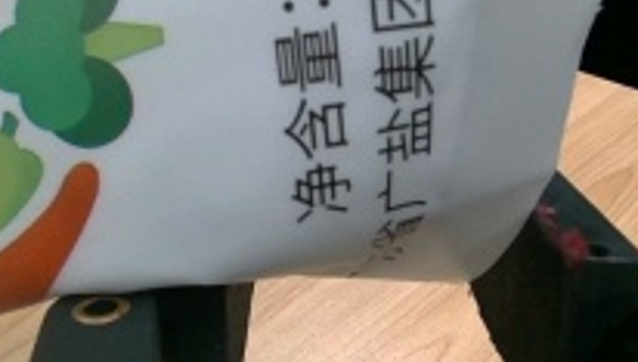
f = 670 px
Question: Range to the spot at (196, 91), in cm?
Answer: 5.8 cm

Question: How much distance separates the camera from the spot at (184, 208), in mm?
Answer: 63 mm

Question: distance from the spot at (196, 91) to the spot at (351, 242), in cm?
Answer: 2.1 cm

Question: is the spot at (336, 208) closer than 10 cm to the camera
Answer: yes

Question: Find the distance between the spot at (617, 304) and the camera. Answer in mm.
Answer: 71 mm

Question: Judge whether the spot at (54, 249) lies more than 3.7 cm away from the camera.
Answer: yes

